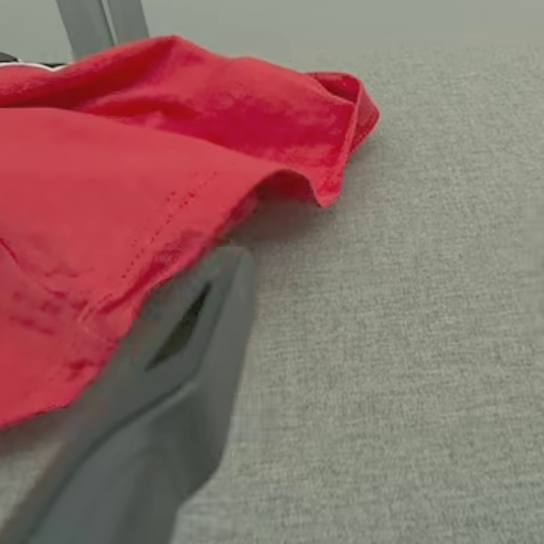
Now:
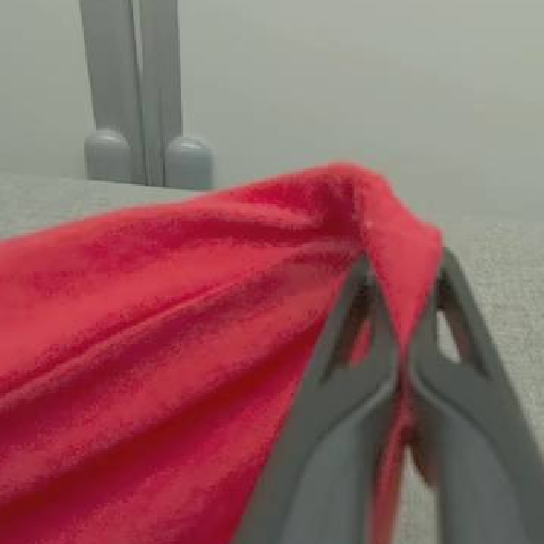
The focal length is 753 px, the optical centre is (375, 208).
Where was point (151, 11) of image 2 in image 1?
out of view
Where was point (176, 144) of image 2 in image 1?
hidden
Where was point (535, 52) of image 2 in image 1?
out of view
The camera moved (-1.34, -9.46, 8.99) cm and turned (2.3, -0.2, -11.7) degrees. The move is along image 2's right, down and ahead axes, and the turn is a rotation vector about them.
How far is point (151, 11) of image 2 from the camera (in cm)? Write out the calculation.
Match in image 1: out of view, so can't triangulate
Depth ≈ 58.7 cm
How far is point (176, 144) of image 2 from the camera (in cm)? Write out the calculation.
Match in image 1: hidden, so can't triangulate
Depth ≈ 64.9 cm
